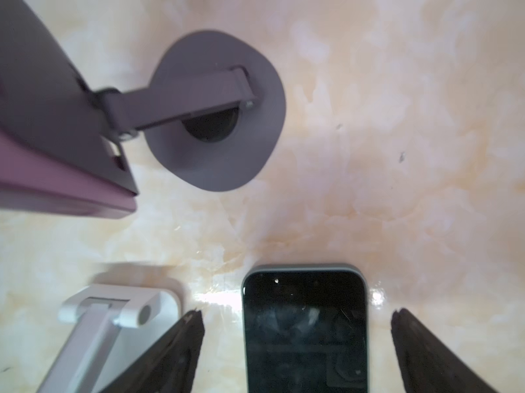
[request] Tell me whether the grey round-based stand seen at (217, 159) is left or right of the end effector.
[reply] Left
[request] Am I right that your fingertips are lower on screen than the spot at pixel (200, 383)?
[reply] No
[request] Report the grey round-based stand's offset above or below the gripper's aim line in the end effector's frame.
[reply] Up: 4.7 centimeters
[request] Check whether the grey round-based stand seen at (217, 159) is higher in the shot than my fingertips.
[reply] Yes
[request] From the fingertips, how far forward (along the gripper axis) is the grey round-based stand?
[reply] 6.6 centimeters
